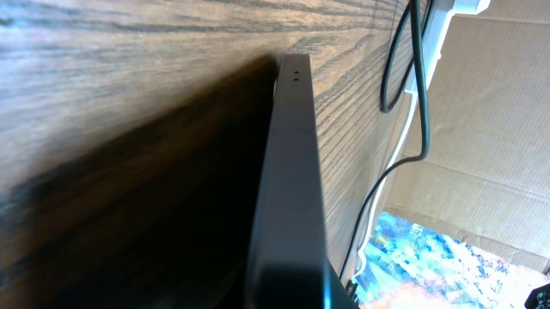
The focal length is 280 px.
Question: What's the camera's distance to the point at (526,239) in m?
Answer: 0.751m.

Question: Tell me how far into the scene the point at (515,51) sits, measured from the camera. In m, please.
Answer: 0.631m.

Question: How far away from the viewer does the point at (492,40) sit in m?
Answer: 0.645m.

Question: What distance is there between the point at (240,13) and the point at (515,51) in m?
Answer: 0.820m.

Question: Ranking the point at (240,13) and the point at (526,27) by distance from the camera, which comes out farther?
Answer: The point at (526,27).

